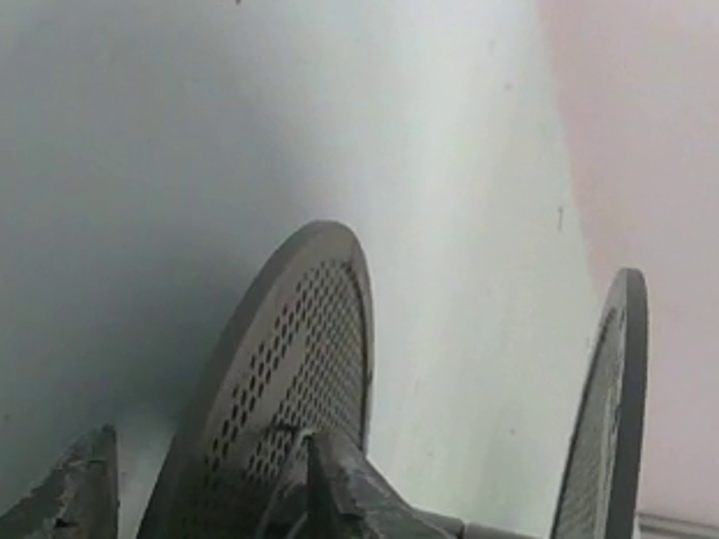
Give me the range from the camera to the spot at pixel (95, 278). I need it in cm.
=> 19.6 cm
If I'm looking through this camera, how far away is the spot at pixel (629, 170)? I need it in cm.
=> 60.9 cm
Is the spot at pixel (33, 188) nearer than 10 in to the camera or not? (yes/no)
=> yes
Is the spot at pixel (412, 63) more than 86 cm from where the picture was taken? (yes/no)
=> no
